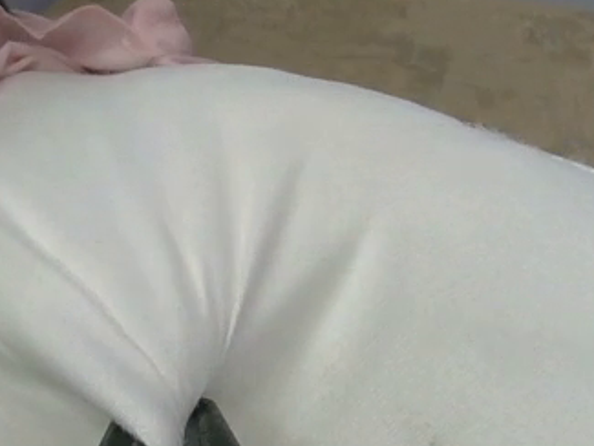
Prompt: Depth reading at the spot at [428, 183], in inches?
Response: 8.2

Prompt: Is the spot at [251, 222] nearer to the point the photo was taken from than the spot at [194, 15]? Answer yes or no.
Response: Yes

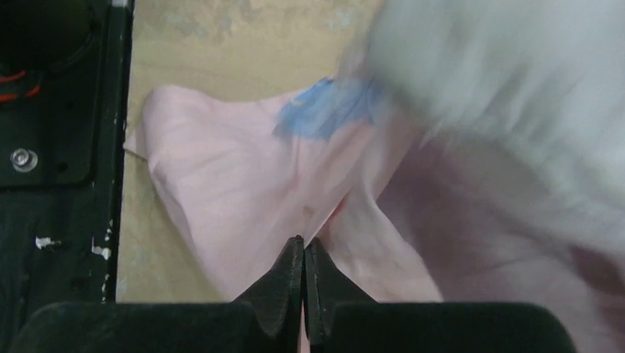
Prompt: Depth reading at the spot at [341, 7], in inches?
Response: 11.8

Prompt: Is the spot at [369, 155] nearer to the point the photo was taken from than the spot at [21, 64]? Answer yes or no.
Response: Yes

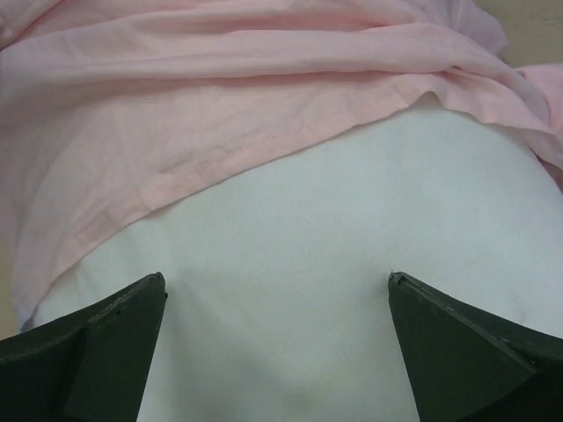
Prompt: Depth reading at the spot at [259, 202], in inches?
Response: 6.3

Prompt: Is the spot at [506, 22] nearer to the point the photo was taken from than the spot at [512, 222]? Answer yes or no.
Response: No

